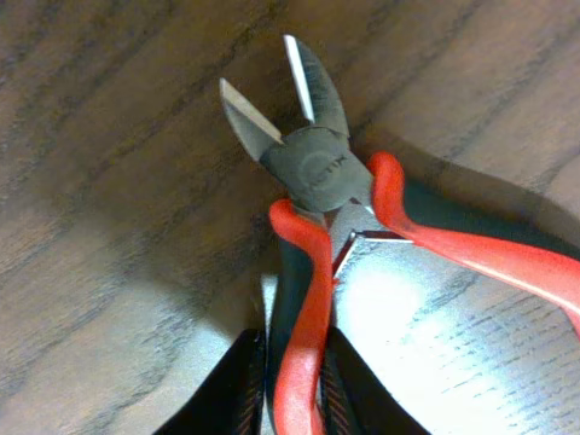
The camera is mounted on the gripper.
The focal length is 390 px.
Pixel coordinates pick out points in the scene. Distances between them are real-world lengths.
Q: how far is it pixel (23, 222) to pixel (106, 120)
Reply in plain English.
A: Close to 3.0 centimeters.
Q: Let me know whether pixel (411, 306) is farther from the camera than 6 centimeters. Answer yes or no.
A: Yes
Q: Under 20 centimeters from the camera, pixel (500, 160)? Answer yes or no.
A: Yes
